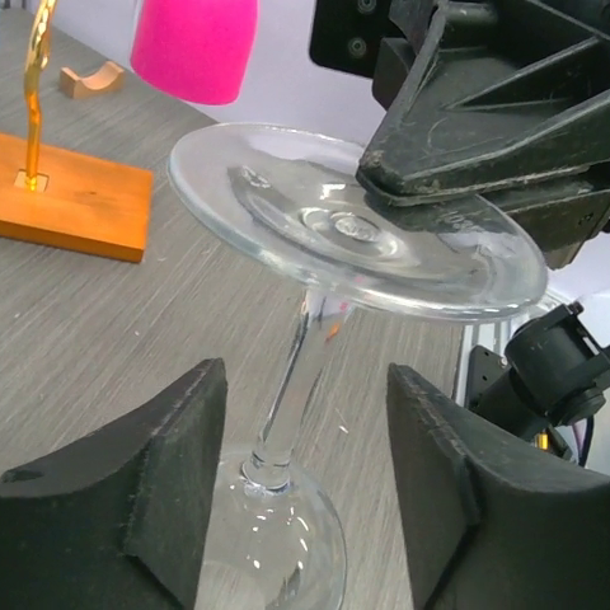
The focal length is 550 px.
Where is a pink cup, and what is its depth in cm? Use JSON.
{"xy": [196, 32], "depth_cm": 36.5}
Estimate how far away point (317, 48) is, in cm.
23.4
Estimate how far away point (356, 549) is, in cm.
41.1
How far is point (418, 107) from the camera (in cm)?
12.8
